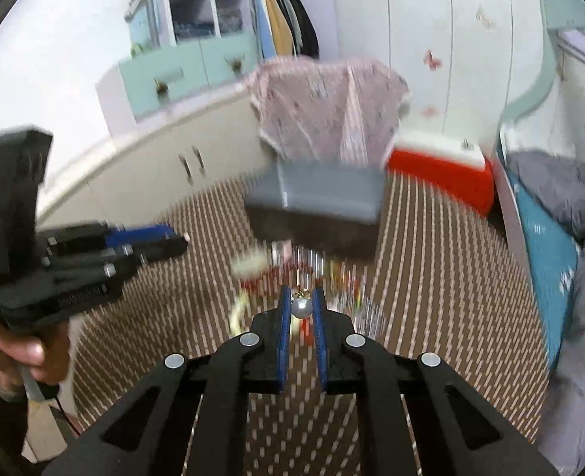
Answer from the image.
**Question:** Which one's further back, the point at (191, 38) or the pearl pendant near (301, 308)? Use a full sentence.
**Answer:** Ranking the point at (191, 38) and the pearl pendant near (301, 308) by depth, the farther comes out as the point at (191, 38).

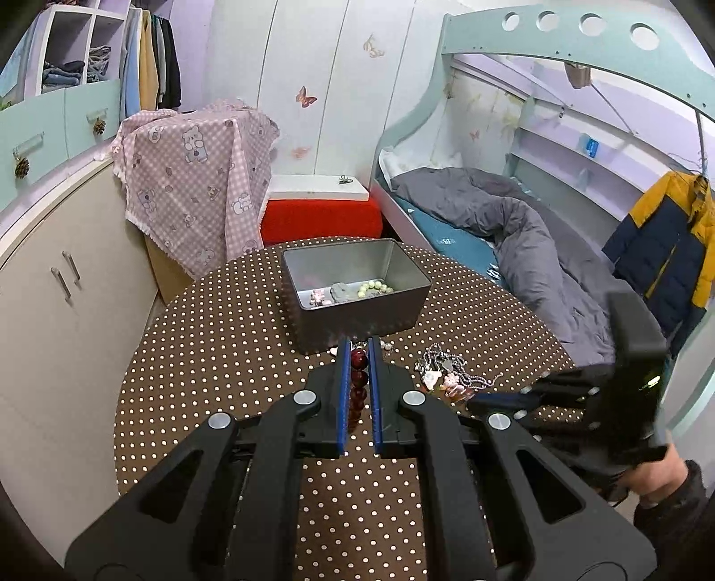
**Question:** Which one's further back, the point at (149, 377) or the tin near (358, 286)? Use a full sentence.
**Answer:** Ranking the point at (149, 377) and the tin near (358, 286) by depth, the farther comes out as the tin near (358, 286).

